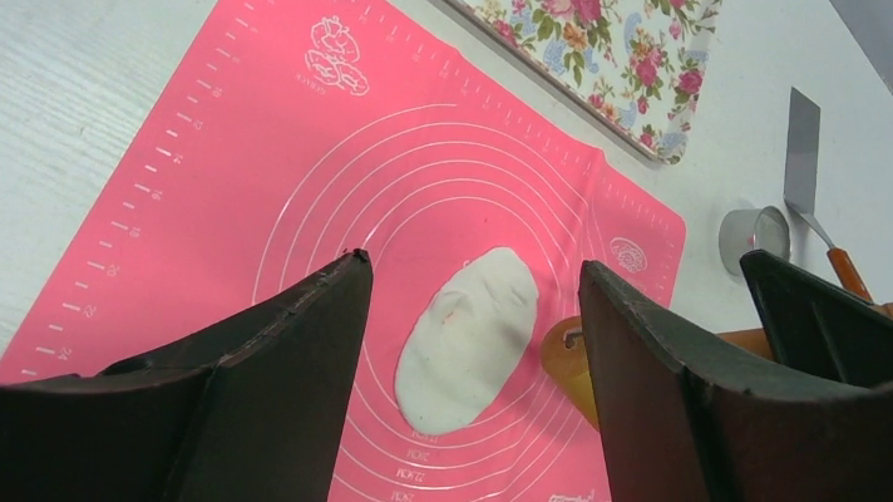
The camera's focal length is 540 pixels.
Query: From the wrist camera, does the wooden rolling pin seen at (562, 352) show up left or right of the gripper?
Result: right
Query: Measured only along the gripper's pointing direction, how far away from the fingertips is the wooden rolling pin seen at (562, 352), in mm? Number only.
Result: 67
Query: fingertips—the dough seen at (469, 338) distance, in mm? Number only.
Result: 206
